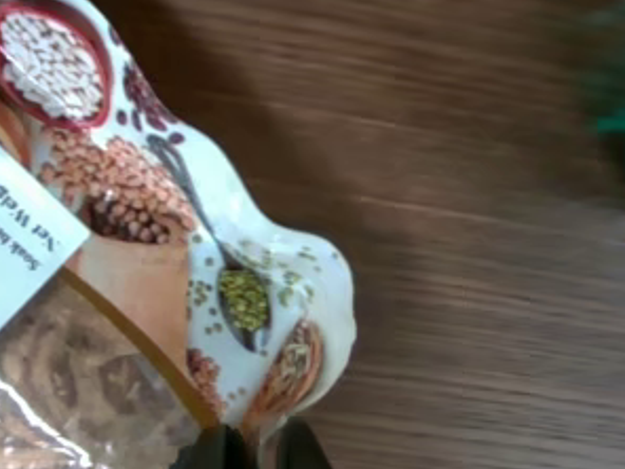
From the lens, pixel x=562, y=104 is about 13 centimeters away.
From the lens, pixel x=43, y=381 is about 11 centimeters away.
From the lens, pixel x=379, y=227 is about 14 centimeters away.
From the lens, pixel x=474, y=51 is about 13 centimeters away.
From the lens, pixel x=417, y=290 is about 14 centimeters away.
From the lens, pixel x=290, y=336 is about 12 centimeters away.
